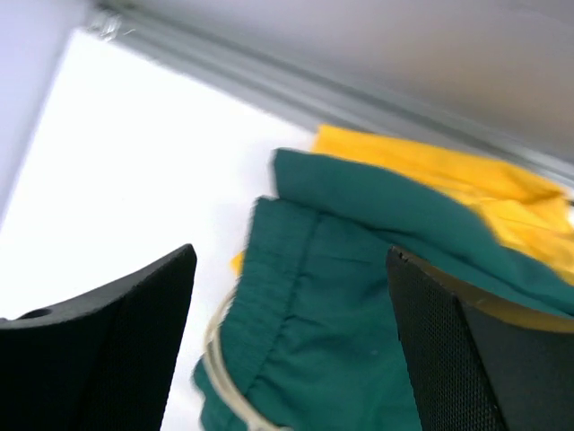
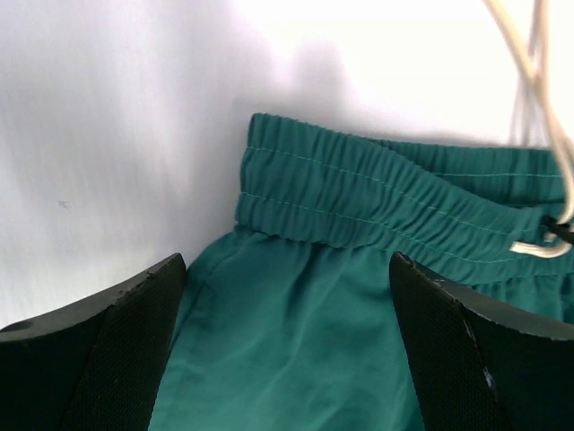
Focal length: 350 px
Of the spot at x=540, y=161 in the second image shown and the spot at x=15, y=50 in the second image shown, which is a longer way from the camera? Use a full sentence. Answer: Of the spot at x=540, y=161 in the second image shown and the spot at x=15, y=50 in the second image shown, the one with the larger depth is the spot at x=540, y=161 in the second image shown.
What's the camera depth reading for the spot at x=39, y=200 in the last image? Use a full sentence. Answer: The spot at x=39, y=200 in the last image sits 13.8 centimeters from the camera.
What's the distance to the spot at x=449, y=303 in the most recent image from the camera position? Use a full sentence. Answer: The spot at x=449, y=303 in the most recent image sits 9.1 centimeters from the camera.
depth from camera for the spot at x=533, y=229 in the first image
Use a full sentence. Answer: Looking through the camera, the spot at x=533, y=229 in the first image is about 27.0 centimeters away.
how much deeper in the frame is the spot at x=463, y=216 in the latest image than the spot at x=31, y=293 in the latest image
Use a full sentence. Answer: The range offset of the spot at x=463, y=216 in the latest image beyond the spot at x=31, y=293 in the latest image is 2.9 centimeters.
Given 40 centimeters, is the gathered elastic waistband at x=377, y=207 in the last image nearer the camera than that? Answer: yes
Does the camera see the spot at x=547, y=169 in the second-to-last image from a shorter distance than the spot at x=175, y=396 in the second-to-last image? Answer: yes
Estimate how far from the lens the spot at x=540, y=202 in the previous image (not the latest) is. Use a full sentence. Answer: The distance from the camera to the spot at x=540, y=202 in the previous image (not the latest) is 27.5 centimeters.
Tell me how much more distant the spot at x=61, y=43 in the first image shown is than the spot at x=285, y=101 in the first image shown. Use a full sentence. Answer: With the spot at x=285, y=101 in the first image shown set to zero depth, the spot at x=61, y=43 in the first image shown sits at 10.4 centimeters.
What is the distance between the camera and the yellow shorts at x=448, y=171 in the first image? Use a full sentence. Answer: The distance between the lens and the yellow shorts at x=448, y=171 in the first image is 30.1 centimeters.
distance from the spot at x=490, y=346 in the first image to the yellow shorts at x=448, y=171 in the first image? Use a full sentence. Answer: The spot at x=490, y=346 in the first image and the yellow shorts at x=448, y=171 in the first image sit about 25.1 centimeters from each other.
